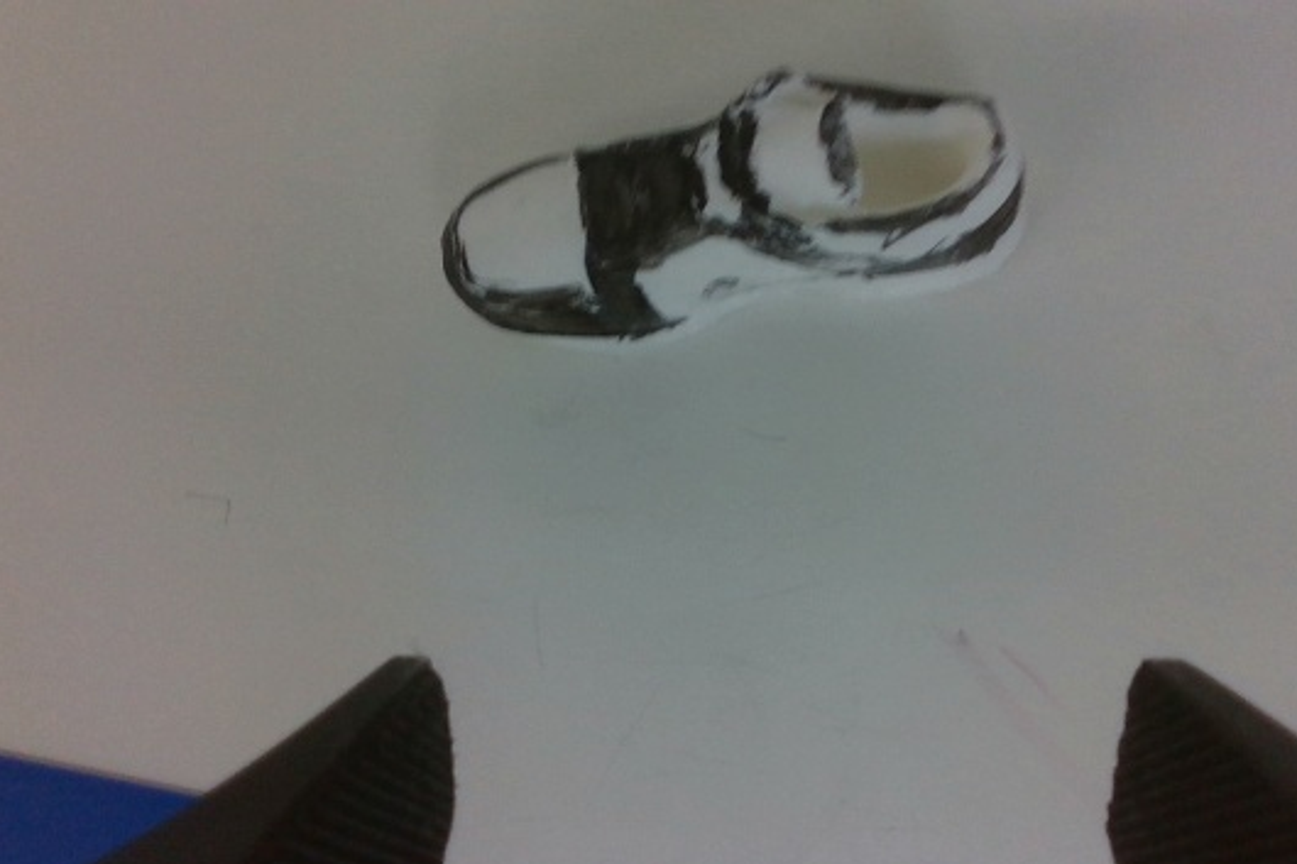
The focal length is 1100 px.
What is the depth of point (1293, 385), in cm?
31.7
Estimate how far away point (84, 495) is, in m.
0.350
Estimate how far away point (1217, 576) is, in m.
0.309
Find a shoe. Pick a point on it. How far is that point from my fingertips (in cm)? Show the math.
Where the fingertips would meet: at (776, 744), depth ≈ 11.9 cm
Shoe: at (847, 184), depth ≈ 27.2 cm
Forward = object depth − fingertip depth = 27.2 − 11.9 = 15.3 cm
Right of the fingertips ≈ 2.7 cm
Down from the fingertips ≈ -9.6 cm
Total distance = √(forward² + right² + down²) = √(15.3² + 2.7² + (-9.6)²) = 18.3 cm
